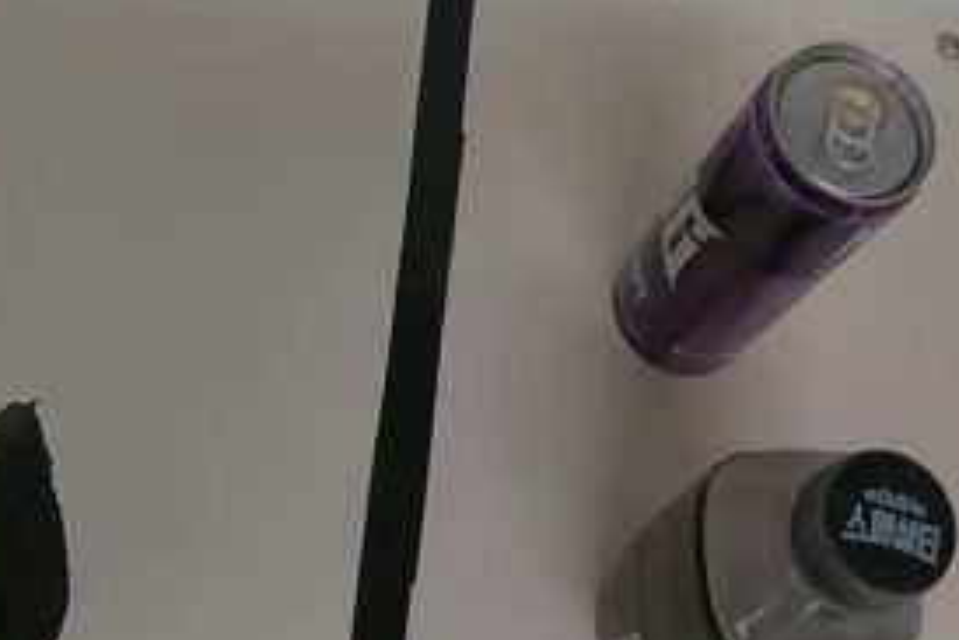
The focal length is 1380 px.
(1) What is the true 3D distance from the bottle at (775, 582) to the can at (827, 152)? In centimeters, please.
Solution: roughly 12.7 centimeters
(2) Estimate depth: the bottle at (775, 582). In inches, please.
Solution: Depth: 14.4 inches.
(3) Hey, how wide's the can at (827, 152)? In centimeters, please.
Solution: Roughly 5.2 centimeters.
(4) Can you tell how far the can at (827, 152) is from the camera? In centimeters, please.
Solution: Approximately 40.2 centimeters.
